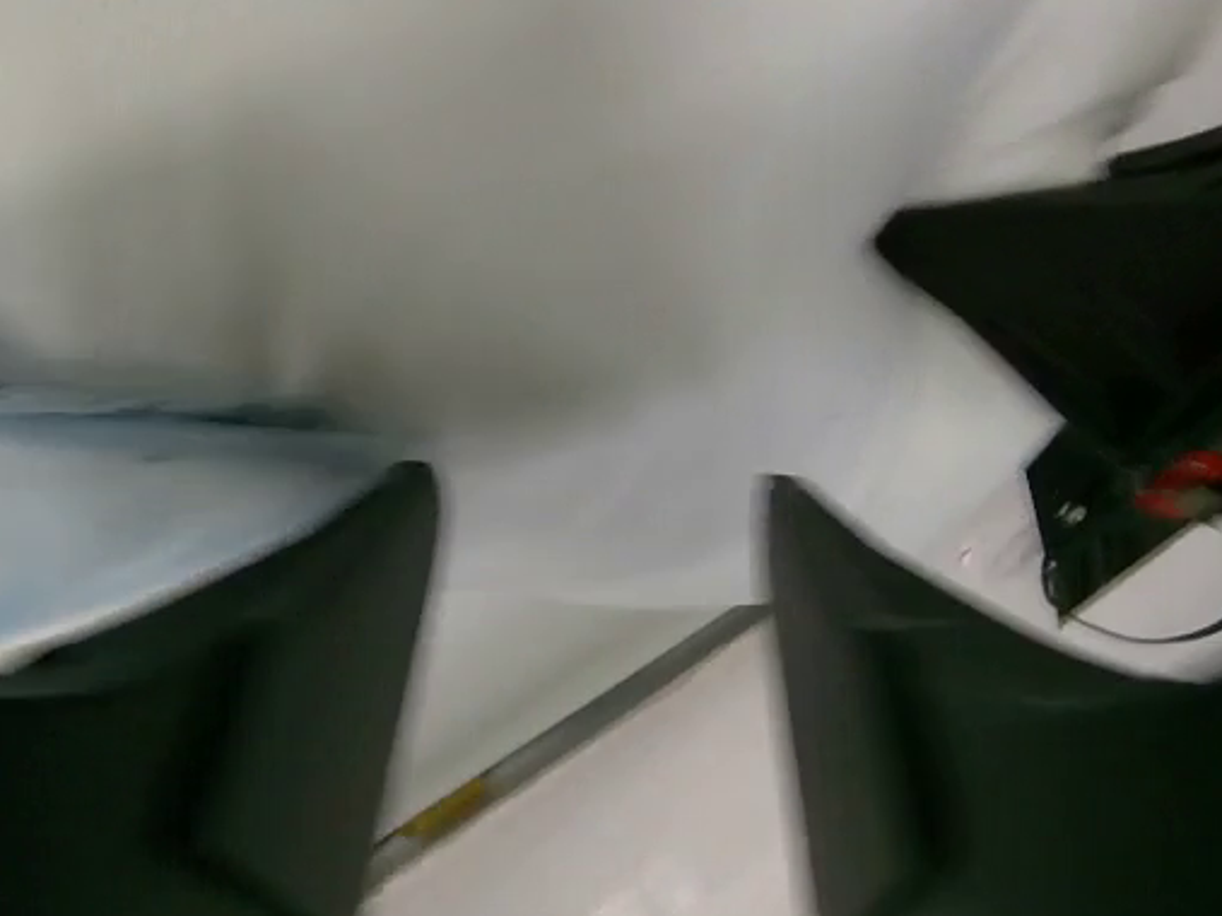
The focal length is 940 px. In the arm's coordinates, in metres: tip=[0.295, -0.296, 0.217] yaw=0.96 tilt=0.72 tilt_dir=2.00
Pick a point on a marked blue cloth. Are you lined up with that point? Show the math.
Marked blue cloth: pixel (32, 517)
Where the gripper would land, going straight down: (390, 285)
Gap right in the image ≈ -0.081 m
Gap up in the image ≈ -0.002 m
Image right, in the arm's axes = (cos(yaw), sin(yaw)) = (cos(0.96), sin(0.96)) = (0.574, 0.819)
Image up, in the arm's axes = (-sin(yaw), cos(yaw)) = (-0.819, 0.574)
Move = gap right × image right + gap up × image up = -0.081 × (0.574, 0.819) + (-0.002) × (-0.819, 0.574) = (-0.045, -0.067) m
Target = tip + move = (0.295, -0.296) + (-0.045, -0.067) = (0.250, -0.363) m
Length of the move = √((-0.045)² + (-0.067)²) = 0.081 m
Lined up (within 0.02 m)? 0.081 ≥ 0.02, so no
